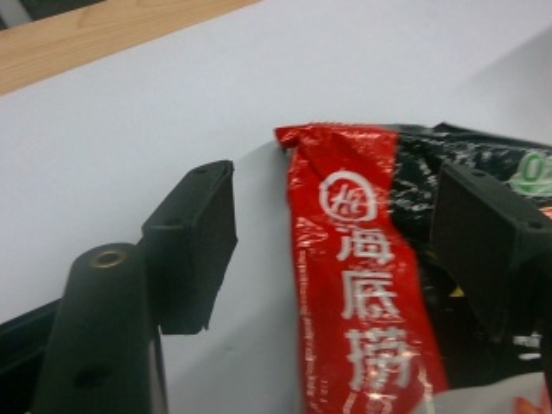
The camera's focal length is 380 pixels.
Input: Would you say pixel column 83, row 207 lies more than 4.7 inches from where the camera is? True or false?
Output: True.
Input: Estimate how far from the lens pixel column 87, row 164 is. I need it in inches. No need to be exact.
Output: 7 inches.
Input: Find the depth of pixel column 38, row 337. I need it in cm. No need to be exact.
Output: 7 centimetres.
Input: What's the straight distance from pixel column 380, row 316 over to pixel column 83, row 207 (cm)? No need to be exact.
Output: 13 centimetres.
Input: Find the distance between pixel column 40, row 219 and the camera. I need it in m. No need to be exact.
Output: 0.16 metres.
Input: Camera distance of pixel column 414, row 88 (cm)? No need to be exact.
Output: 22 centimetres.
